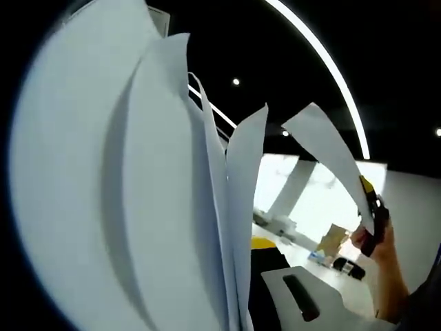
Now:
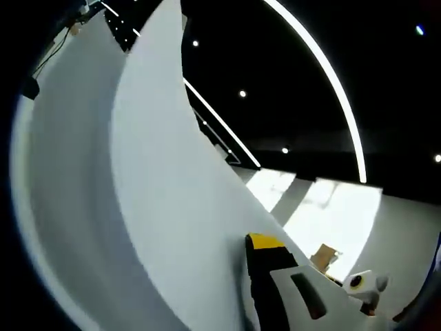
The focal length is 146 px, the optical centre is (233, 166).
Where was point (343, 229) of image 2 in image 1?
[351, 208]
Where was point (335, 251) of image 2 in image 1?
[345, 230]
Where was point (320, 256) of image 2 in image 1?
[331, 237]
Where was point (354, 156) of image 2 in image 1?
[355, 133]
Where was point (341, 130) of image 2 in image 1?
[339, 108]
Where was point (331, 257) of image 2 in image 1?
[342, 237]
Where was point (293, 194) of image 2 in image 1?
[298, 176]
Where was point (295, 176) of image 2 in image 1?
[299, 158]
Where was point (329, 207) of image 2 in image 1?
[334, 187]
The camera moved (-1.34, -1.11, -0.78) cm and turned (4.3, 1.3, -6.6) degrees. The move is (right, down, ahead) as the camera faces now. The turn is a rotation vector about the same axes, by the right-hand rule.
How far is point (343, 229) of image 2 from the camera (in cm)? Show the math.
In image 1: (351, 208)
Lens distortion: too large to triangulate
Estimated depth ≈ 183.2 cm
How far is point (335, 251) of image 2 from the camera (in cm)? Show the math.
In image 1: (345, 230)
Lens distortion: too large to triangulate
Estimated depth ≈ 114.3 cm
